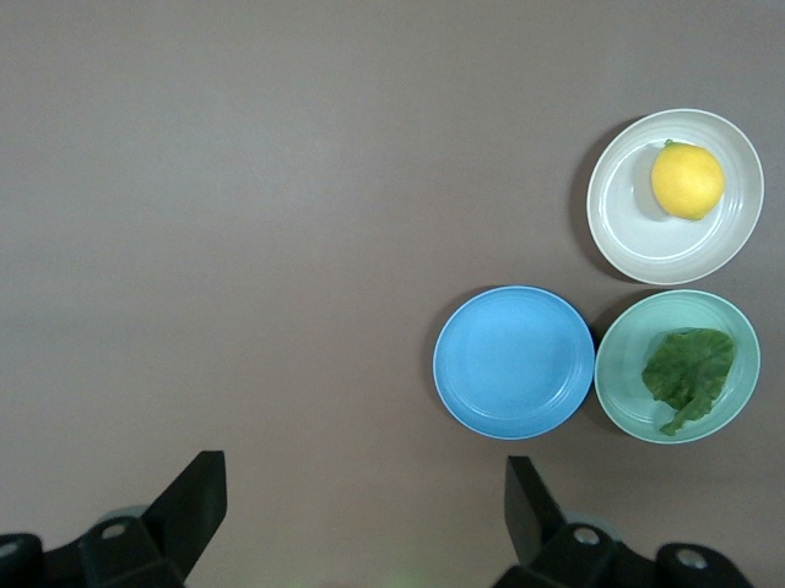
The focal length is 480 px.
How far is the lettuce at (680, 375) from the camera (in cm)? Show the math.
True size: about 9.4 cm
Opposite edges: (649, 360), (718, 395)
Size in the image = sqrt((718 - 649)^2 + (395 - 360)^2) = 77 px
Depth = focal length * true size / size in the image = 480 * 9.4 / 77 = 58.6 cm
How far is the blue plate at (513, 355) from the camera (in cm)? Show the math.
True size: about 19.7 cm
Opposite edges: (433, 363), (593, 363)
Size in the image = 593 - 433 = 160 px
Depth = focal length * true size / size in the image = 480 * 19.7 / 160 = 59.1 cm
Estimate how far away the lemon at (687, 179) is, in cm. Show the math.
True size: about 7.4 cm
Opposite edges: (675, 216), (698, 147)
Size in the image = sqrt((698 - 675)^2 + (216 - 147)^2) = 73 px
Depth = focal length * true size / size in the image = 480 * 7.4 / 73 = 48.7 cm
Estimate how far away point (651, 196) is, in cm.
55.3
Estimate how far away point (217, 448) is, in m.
0.646
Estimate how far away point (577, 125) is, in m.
0.551
